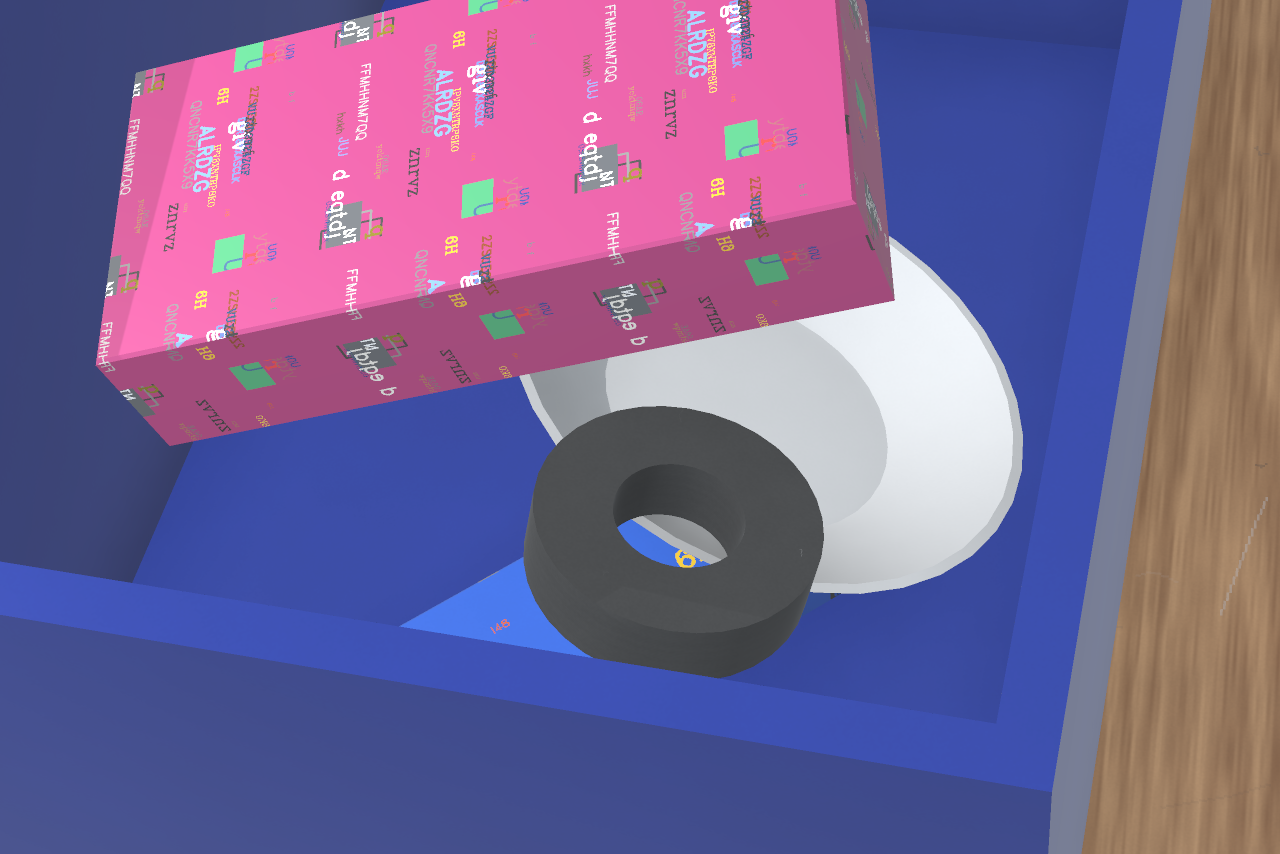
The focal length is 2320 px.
| the box seen at (485, 200) distance from viewpoint | 506 millimetres |
| range the box seen at (485, 200) to the surface at (637, 628) | 103 millimetres |
| the surface at (39, 556) minus the surface at (545, 611) depth | 94 millimetres |
| d_depth(the surface at (637, 628), the surface at (1097, 275)) | 77 millimetres |
| lens-to-surface at (975, 568) distance | 669 millimetres |
